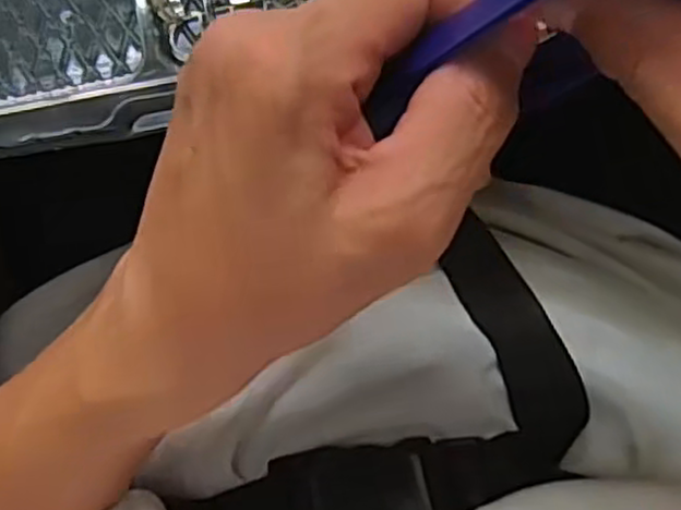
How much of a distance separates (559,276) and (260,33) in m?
0.22

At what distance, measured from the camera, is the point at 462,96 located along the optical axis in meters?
0.20

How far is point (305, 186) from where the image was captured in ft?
0.63

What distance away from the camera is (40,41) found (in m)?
0.28

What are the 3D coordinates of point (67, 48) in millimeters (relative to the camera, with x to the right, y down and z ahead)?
(-106, -80, 285)

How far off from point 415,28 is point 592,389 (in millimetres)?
163

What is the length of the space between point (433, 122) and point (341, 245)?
38 millimetres

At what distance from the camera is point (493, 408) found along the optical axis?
30.8 cm

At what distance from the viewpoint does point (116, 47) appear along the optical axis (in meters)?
0.28

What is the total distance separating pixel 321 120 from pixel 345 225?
0.03m

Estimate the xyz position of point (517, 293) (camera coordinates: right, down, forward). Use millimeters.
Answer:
(67, 13, 334)

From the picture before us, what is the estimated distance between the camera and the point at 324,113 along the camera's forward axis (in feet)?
0.62

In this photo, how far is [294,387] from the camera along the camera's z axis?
0.32 m

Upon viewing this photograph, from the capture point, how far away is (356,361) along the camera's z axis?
0.32 metres

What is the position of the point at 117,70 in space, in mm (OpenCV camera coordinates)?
(-85, -71, 287)

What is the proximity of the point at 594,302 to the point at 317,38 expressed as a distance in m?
0.21

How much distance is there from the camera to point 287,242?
0.19 meters
